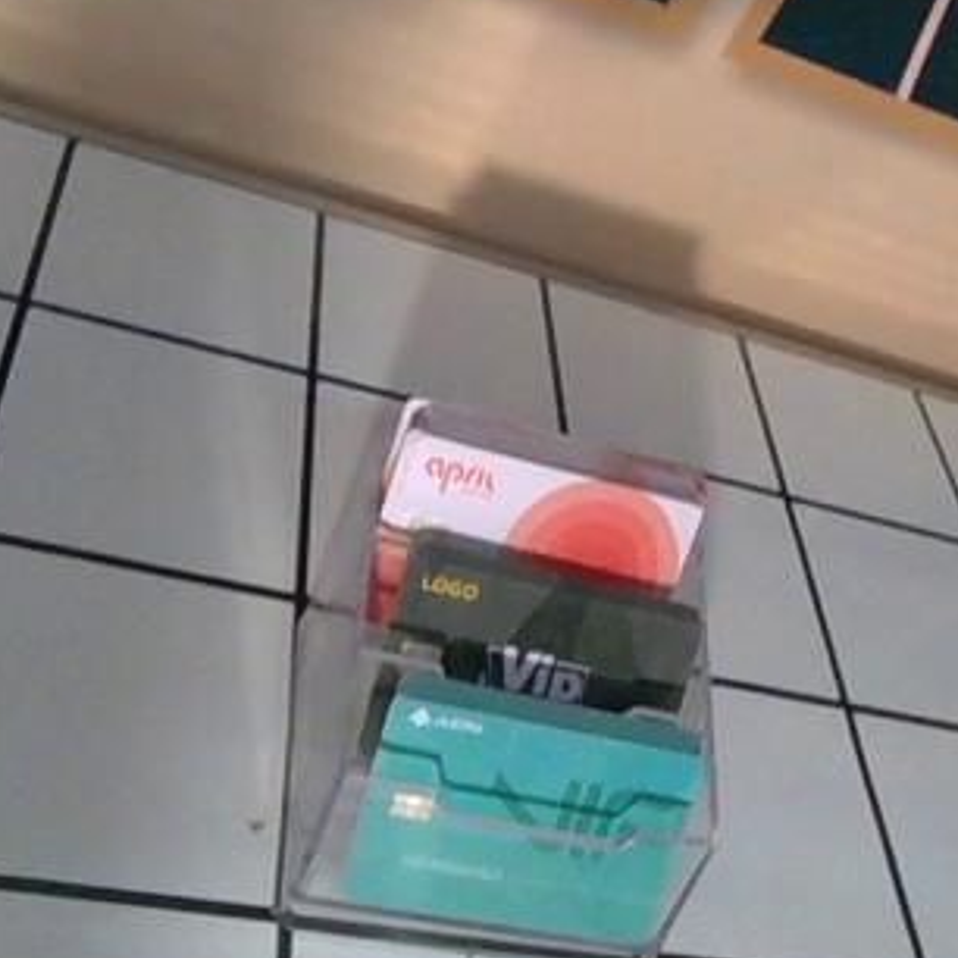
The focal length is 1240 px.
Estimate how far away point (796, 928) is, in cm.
36.8
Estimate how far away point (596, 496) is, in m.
0.34
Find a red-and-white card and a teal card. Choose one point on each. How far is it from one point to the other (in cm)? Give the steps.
Red-and-white card: pixel (558, 521), depth ≈ 34.0 cm
Teal card: pixel (530, 803), depth ≈ 31.1 cm
Difference in the image plane ≈ 7.1 cm
Depth difference = 34.0 − 31.1 = 2.9 cm
Distance = √(difference in the image plane² + depth difference²) = √(7.1² + 2.9²) = 7.7 cm
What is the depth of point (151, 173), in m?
0.48
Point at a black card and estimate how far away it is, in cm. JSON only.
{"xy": [549, 630], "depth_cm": 33.2}
